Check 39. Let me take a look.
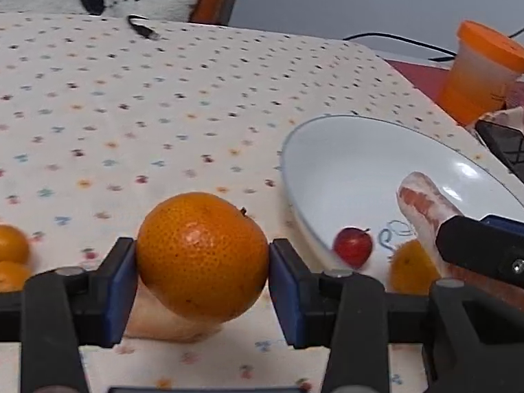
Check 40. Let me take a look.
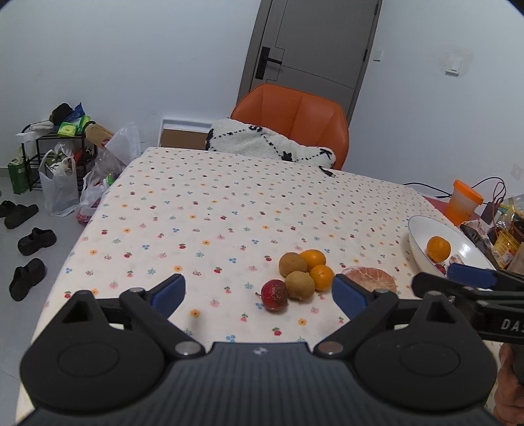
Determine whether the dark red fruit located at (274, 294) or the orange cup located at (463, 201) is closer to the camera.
The dark red fruit.
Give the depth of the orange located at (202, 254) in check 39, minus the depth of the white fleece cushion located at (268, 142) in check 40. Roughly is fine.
-712 mm.
